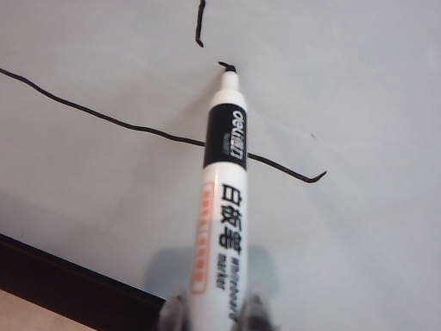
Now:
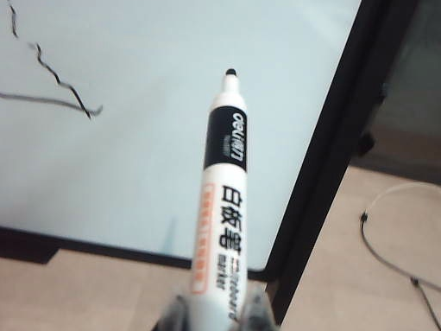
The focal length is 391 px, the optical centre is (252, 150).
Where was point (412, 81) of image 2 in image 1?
out of view
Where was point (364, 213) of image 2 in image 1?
out of view
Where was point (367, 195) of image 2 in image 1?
out of view
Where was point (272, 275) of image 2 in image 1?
out of view
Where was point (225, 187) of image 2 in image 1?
moved
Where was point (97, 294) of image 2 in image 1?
hidden
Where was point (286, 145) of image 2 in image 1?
out of view
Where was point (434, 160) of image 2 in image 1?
out of view
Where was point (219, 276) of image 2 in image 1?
moved
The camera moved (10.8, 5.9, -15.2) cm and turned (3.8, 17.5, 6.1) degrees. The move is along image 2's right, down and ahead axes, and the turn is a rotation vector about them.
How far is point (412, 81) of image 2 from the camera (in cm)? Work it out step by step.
In image 1: out of view, so can't triangulate
Estimated depth: about 200.6 cm
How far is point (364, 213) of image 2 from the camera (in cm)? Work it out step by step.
In image 1: out of view, so can't triangulate
Estimated depth: about 184.9 cm
